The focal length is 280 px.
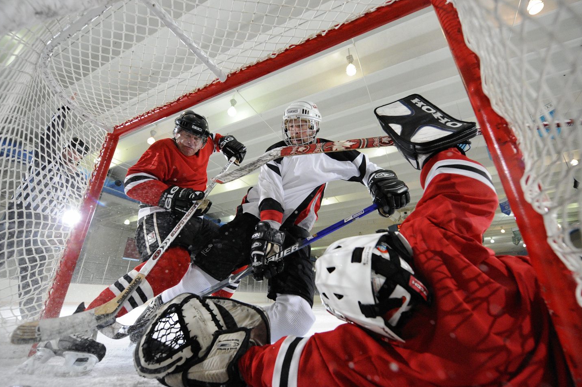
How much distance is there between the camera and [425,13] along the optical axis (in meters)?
2.56

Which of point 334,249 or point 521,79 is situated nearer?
point 521,79

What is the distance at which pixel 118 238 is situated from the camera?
7924mm

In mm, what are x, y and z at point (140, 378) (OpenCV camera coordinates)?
(-445, 548, 854)

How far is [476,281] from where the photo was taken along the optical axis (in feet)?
1.63

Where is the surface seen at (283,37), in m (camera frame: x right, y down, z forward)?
(-0.04, -0.88, 1.55)

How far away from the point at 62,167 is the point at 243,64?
45.3 inches

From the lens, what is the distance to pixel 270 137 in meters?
4.72

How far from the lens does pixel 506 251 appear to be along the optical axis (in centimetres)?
1258

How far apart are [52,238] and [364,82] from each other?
3.35 m

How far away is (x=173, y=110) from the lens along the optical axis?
1748mm

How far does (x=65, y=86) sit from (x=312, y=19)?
198 cm

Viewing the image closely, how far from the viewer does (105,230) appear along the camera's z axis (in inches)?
297

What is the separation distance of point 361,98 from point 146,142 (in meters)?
3.77

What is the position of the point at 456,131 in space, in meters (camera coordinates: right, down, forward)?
(0.39, -0.15, 0.64)

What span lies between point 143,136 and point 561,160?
17.5 feet

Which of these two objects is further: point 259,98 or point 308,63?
point 259,98

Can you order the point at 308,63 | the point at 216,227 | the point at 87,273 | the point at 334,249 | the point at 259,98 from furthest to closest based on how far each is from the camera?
the point at 87,273 → the point at 259,98 → the point at 308,63 → the point at 216,227 → the point at 334,249

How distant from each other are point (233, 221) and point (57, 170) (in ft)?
3.22

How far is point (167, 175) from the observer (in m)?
1.52

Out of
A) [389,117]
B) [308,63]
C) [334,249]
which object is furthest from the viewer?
[308,63]

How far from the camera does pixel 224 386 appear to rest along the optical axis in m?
0.70

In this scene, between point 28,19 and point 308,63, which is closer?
point 28,19
